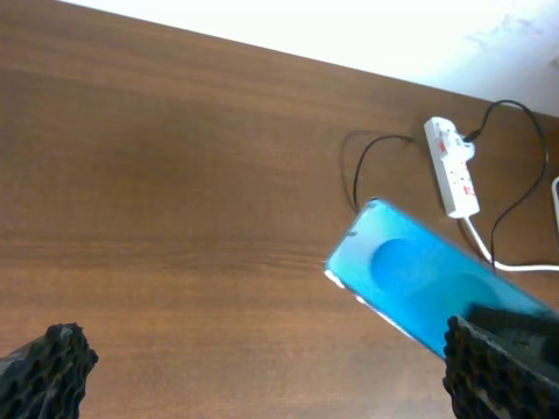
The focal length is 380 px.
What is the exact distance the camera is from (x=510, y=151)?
853 millimetres

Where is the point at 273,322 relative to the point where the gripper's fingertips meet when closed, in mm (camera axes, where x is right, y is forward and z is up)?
(-6, 408, -117)

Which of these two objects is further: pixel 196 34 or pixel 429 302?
pixel 196 34

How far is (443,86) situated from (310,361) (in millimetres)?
665

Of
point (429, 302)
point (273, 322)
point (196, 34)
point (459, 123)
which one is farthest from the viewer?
point (459, 123)

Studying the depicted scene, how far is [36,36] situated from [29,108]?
129mm

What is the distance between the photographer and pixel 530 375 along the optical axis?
0.070 metres

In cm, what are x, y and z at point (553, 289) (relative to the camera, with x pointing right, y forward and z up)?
(52.1, 72.3, -15.2)

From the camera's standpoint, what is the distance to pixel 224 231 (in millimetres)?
529

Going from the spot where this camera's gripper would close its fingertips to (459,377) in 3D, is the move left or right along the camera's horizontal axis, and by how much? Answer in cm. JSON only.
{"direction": "right", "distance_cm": 4.8}

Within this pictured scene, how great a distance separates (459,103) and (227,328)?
71.5 centimetres

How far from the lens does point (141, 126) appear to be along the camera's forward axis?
0.547m

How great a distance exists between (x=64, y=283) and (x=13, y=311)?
0.056 meters

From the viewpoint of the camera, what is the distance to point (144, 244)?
48.2 centimetres

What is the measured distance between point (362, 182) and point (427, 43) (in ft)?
1.018

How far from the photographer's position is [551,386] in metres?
0.066

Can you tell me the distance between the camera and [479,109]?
34.27 inches

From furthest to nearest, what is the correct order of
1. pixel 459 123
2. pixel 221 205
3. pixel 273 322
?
pixel 459 123
pixel 221 205
pixel 273 322

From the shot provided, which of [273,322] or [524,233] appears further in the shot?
[524,233]

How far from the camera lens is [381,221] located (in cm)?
28.7

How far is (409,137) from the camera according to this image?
0.745 meters

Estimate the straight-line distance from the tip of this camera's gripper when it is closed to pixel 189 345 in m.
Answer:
0.397

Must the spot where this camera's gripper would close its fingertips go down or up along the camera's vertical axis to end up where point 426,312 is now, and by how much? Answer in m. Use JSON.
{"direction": "down", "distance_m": 0.039}

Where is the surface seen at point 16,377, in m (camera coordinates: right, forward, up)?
(-0.050, 0.070, -0.032)

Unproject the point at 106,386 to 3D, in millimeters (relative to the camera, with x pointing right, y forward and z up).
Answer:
(-190, 407, -195)

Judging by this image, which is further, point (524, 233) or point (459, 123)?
point (459, 123)

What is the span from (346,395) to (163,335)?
252 millimetres
